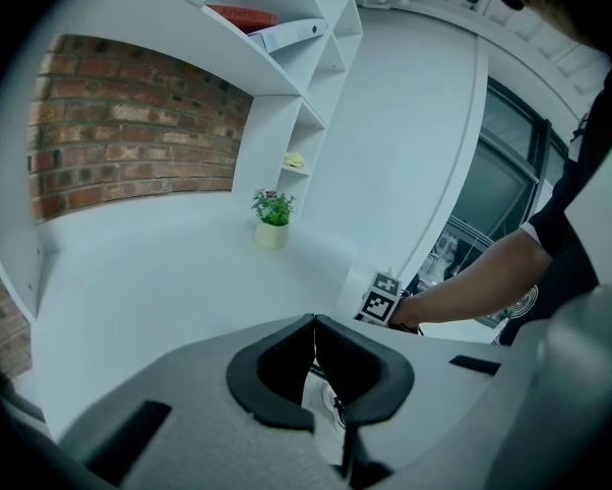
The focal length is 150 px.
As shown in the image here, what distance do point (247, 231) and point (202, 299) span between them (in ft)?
1.055

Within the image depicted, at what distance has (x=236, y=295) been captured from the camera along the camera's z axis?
0.293 m

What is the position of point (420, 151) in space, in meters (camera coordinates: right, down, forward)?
(0.691, -0.563, 0.703)

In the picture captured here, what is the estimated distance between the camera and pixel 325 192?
3.278ft

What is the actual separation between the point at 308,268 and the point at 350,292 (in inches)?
10.11

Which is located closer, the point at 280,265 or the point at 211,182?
the point at 280,265

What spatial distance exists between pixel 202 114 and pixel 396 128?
101.1 centimetres

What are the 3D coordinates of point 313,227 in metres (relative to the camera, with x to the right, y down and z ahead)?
(0.041, -0.096, 0.822)

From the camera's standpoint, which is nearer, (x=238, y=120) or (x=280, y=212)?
(x=280, y=212)

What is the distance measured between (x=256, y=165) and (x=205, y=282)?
45.8 cm

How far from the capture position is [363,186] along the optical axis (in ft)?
2.943

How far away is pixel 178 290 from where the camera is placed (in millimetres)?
246

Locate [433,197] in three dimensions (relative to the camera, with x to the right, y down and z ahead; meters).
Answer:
(0.798, -0.292, 0.763)

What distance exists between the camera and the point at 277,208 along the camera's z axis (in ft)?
1.499

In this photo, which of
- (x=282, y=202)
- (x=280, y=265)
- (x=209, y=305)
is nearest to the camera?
(x=209, y=305)

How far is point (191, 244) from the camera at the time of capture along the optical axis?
369mm

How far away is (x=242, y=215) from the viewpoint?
2.127 ft

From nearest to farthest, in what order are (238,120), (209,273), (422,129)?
(209,273) → (238,120) → (422,129)

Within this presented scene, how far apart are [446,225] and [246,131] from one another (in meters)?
1.488

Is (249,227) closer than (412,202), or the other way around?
(249,227)

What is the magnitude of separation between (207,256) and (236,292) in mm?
138

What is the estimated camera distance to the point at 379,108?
27.27 inches

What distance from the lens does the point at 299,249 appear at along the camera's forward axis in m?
0.545
